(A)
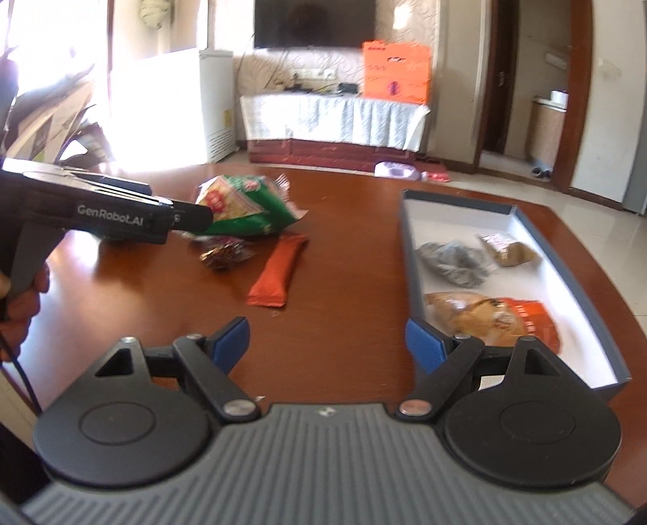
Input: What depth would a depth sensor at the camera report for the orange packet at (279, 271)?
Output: 28.1 centimeters.
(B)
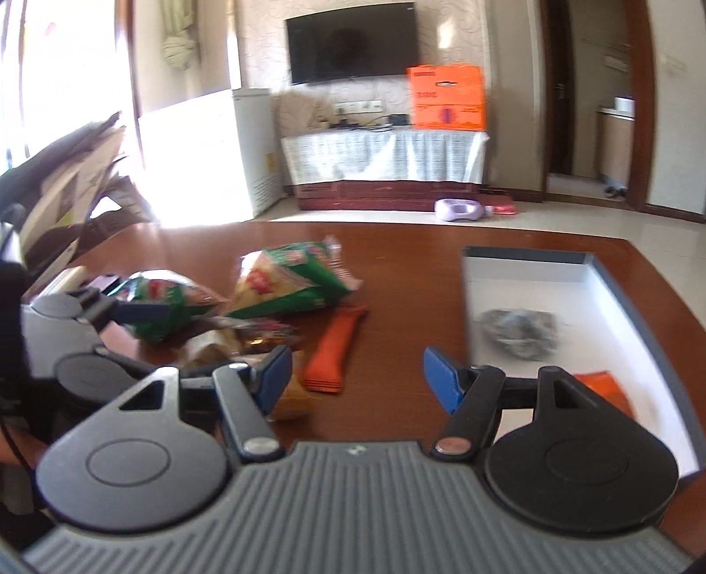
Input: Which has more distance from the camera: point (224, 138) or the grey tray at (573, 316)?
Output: Point (224, 138).
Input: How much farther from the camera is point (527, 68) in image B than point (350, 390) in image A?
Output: 149.7 centimeters.
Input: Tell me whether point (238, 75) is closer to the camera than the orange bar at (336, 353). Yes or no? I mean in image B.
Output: No.
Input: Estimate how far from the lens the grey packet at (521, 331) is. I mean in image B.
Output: 24.8 centimeters.
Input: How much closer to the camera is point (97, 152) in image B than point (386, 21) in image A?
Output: 83.5 centimeters.
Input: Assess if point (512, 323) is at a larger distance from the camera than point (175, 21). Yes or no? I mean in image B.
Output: No.
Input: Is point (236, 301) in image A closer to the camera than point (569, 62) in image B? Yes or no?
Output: Yes.
